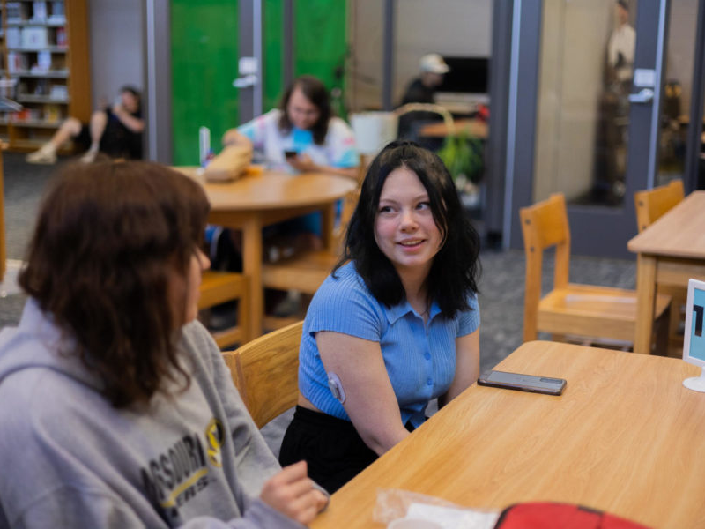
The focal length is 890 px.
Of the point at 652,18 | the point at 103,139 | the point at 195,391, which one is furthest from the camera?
the point at 103,139

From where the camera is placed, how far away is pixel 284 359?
174 cm

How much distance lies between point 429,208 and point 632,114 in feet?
13.7

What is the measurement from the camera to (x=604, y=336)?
10.2ft

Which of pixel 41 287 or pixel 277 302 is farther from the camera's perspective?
pixel 277 302

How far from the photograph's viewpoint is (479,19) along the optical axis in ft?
22.2

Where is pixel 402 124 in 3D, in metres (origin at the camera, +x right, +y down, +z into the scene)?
(0.36, -1.01, 6.44)

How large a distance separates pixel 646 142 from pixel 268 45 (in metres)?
2.79

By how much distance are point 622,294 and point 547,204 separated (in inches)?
19.8

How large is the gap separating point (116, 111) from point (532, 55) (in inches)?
216

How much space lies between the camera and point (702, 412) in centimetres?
156

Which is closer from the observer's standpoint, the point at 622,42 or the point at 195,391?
the point at 195,391

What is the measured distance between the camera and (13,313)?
441cm

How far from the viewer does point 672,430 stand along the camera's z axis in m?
1.48

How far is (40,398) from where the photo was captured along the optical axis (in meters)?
0.97

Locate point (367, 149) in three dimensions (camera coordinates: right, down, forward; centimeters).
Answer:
(11, -80, 614)

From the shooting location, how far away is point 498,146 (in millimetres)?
5949

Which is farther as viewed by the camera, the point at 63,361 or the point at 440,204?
the point at 440,204

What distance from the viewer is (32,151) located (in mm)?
11836

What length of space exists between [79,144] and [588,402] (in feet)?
35.5

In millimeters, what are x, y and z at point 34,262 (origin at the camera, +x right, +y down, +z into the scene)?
(-361, -3, 1007)

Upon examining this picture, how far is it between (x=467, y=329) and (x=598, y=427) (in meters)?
0.44

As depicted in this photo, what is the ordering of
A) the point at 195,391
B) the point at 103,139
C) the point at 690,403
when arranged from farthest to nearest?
the point at 103,139
the point at 690,403
the point at 195,391
